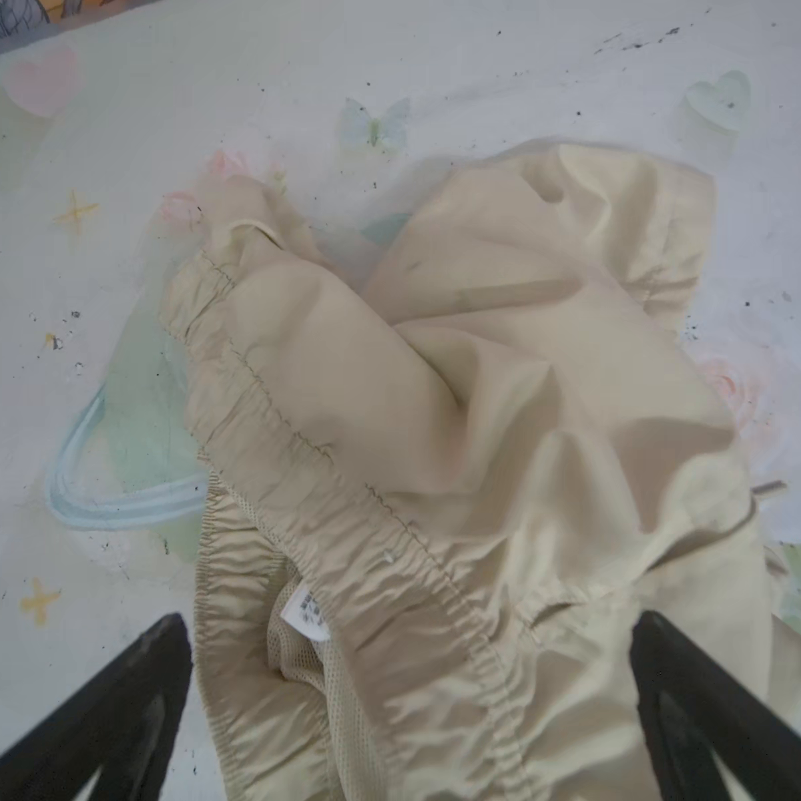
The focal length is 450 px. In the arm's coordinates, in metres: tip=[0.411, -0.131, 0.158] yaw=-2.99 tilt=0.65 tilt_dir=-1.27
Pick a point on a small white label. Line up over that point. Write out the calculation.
Small white label: pixel (302, 613)
Going straight down, the gripper lands at: (426, 594)
Gap right in the image: about -0.050 m
Gap up in the image: about -0.015 m
Image right, in the arm's axes = (cos(yaw), sin(yaw)) = (cos(-2.99), sin(-2.99)) = (-0.989, -0.151)
Image up, in the arm's axes = (-sin(yaw), cos(yaw)) = (0.151, -0.989)
Move = gap right * image right + gap up * image up = -0.050 * (-0.989, -0.151) + (-0.015) * (0.151, -0.989) = (0.047, 0.022) m
New position = tip + move = (0.411, -0.131) + (0.047, 0.022) = (0.458, -0.109) m
Distance to move = sqrt(0.047^2 + 0.022^2) = 0.052 m
Lined up before the move (within 0.02 m)? 0.052 >= 0.02, so no
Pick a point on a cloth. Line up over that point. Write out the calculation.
Cloth: pixel (569, 526)
Going straight down, the gripper lands at: (426, 594)
Gap right in the image: about 0.042 m
Gap up in the image: about 0.019 m
Image right, in the arm's axes = (cos(yaw), sin(yaw)) = (cos(-2.99), sin(-2.99)) = (-0.989, -0.151)
Image up, in the arm's axes = (-sin(yaw), cos(yaw)) = (0.151, -0.989)
Move = gap right * image right + gap up * image up = 0.042 * (-0.989, -0.151) + 0.019 * (0.151, -0.989) = (-0.039, -0.025) m
New position = tip + move = (0.411, -0.131) + (-0.039, -0.025) = (0.372, -0.156) m
Distance to move = sqrt((-0.039)^2 + (-0.025)^2) = 0.046 m
Lined up before the move (within 0.02 m)? 0.046 >= 0.02, so no
